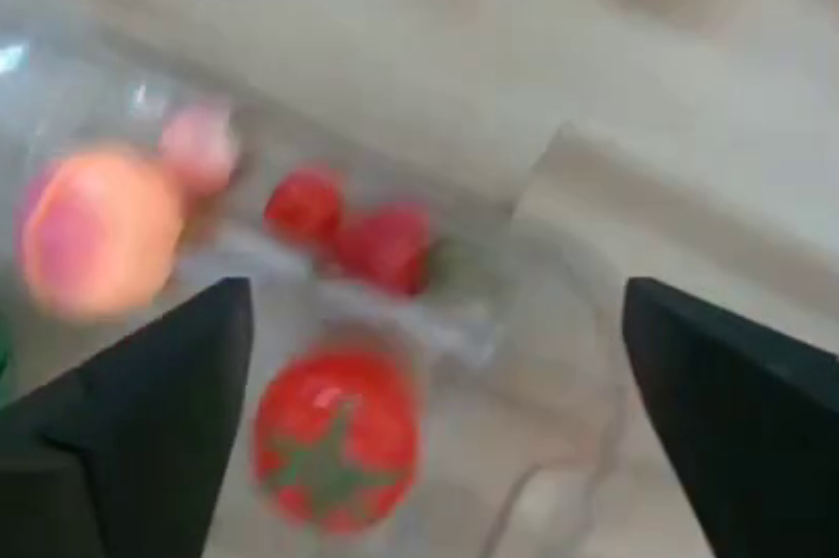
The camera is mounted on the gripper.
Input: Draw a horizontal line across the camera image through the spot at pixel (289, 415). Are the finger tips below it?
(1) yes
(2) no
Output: 2
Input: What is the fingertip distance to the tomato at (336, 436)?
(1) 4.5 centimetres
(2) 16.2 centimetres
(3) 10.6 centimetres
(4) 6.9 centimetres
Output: 3
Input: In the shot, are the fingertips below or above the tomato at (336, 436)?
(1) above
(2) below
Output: 1
